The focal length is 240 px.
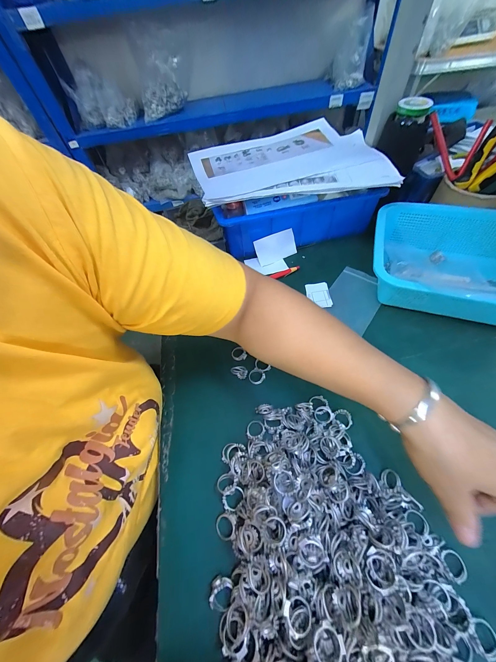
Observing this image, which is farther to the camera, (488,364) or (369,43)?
(369,43)

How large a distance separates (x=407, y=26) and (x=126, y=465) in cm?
61.9

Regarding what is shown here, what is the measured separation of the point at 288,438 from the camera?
0.851 feet

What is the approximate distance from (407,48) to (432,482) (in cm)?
53.4

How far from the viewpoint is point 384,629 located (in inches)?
6.90

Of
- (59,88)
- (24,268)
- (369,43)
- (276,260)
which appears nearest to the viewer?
(24,268)

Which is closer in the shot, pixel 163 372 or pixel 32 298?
pixel 32 298

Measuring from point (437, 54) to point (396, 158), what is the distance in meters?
1.41

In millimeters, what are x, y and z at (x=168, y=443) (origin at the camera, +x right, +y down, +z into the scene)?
(-95, 135, 284)

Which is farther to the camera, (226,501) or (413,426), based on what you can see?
(226,501)

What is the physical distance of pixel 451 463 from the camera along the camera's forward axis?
0.17m

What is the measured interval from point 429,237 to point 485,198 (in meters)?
0.08

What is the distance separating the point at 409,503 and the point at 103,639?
0.33 m

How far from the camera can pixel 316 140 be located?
0.46 metres

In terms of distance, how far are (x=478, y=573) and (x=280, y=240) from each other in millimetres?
458

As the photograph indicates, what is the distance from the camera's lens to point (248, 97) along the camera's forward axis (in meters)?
1.68

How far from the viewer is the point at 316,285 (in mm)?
400

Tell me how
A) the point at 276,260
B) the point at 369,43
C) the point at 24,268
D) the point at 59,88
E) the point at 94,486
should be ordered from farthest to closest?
1. the point at 59,88
2. the point at 369,43
3. the point at 276,260
4. the point at 94,486
5. the point at 24,268

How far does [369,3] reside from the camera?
1103 millimetres

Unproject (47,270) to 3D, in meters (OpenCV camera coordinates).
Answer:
(-0.101, -0.030, 0.120)

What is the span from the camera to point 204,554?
226 mm

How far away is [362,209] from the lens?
406mm

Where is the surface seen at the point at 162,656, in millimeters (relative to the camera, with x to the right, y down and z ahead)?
(-71, 271, 197)
